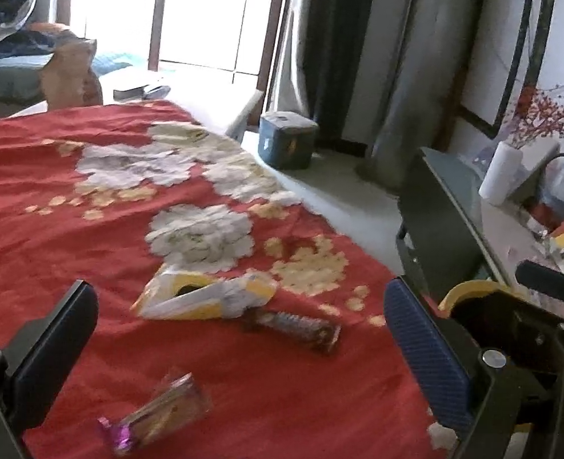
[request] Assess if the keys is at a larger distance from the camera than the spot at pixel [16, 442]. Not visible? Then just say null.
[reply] null
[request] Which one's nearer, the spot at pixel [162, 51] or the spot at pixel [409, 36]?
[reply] spot at pixel [409, 36]
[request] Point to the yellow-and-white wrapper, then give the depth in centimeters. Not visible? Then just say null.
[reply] [203, 295], 27.6 cm
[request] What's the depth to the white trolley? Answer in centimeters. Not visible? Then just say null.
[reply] null
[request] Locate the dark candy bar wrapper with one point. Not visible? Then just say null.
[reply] [294, 329]
